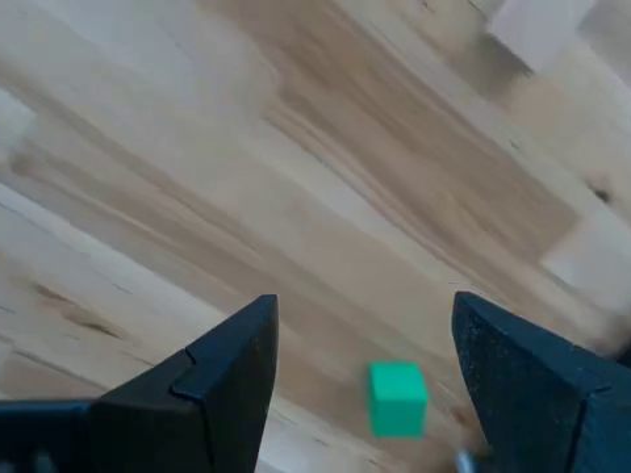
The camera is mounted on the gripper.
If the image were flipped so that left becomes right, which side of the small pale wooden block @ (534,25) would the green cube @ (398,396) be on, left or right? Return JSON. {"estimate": "right"}
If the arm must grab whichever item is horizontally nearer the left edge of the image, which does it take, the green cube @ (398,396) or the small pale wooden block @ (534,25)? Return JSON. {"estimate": "the green cube"}
